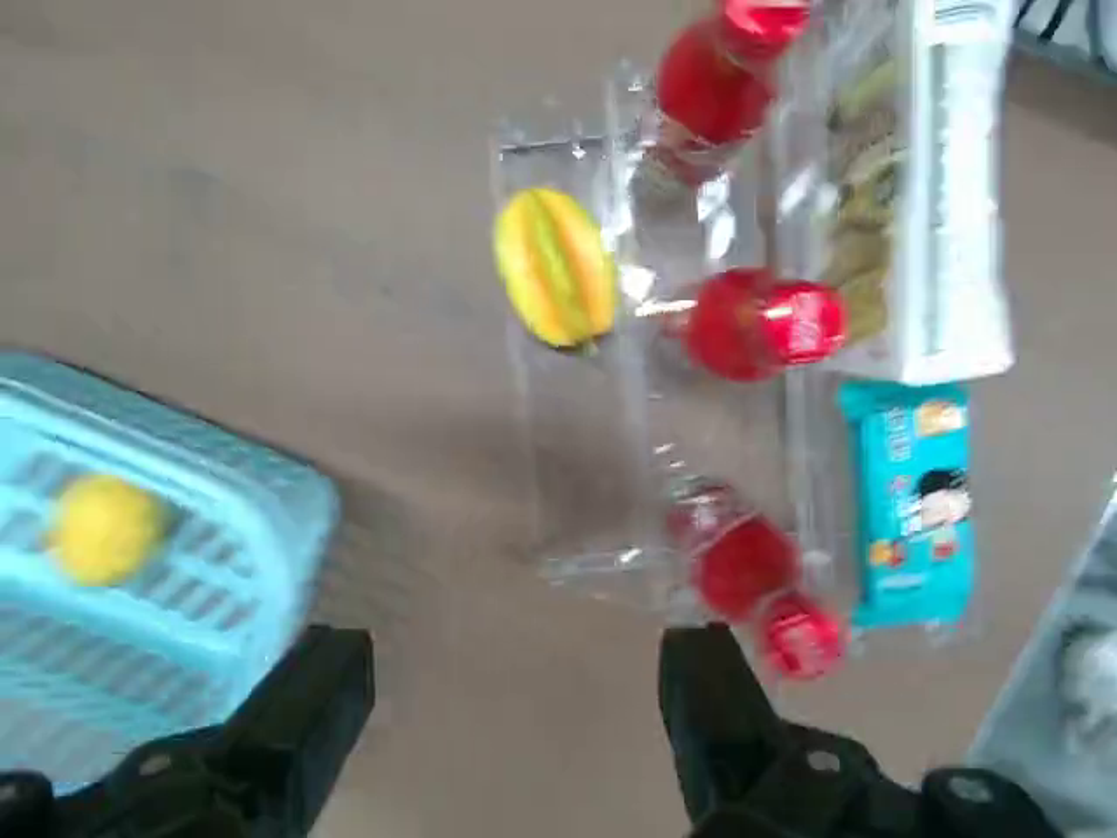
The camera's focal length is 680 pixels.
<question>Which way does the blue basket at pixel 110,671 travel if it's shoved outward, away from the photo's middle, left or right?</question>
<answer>left</answer>
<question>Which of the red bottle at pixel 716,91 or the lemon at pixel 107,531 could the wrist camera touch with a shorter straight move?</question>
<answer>the red bottle</answer>
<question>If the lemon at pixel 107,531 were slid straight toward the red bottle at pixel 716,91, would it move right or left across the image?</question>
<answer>right</answer>
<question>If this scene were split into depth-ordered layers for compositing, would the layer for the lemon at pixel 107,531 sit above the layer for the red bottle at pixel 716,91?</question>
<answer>no</answer>
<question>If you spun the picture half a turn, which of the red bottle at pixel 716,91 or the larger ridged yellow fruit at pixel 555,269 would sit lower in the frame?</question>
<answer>the red bottle</answer>
